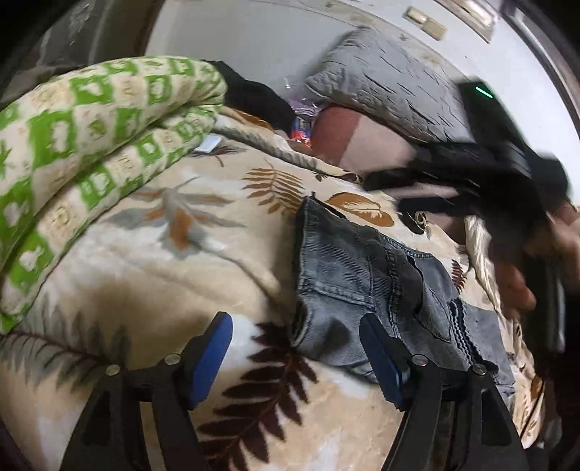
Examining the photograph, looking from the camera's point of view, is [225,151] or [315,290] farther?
[225,151]

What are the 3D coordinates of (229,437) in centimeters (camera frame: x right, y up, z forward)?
(-3.8, -11.0, 9.6)

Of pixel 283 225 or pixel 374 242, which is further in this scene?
pixel 283 225

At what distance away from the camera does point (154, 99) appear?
15.4 cm

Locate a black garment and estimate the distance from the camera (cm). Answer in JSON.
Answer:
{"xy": [254, 94], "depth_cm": 42.8}

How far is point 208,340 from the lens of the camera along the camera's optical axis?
3.30 inches

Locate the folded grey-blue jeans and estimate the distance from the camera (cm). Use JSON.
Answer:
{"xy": [363, 283], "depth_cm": 17.4}

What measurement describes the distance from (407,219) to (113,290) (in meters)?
0.52

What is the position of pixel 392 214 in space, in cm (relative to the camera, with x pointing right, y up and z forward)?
(22.7, 9.1, 46.3)

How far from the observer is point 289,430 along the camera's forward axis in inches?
4.49

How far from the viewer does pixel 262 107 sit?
17.41 inches

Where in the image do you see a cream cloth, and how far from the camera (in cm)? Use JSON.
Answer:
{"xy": [479, 246], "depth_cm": 47.8}

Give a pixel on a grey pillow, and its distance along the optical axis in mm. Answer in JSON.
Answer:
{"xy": [392, 91], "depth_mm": 416}

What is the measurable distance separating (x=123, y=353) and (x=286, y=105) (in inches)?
22.47

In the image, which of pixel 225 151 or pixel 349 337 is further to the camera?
pixel 225 151

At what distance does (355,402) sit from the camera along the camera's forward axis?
147 mm

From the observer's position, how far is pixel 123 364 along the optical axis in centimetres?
9.5

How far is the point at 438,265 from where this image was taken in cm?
31.6

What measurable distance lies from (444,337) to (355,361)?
15.3cm

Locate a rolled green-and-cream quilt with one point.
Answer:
[91,152]

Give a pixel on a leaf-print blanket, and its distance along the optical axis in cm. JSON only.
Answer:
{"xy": [163, 254], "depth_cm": 16.2}

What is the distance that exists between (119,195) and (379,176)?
0.807 ft

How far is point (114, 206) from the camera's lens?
17.3cm
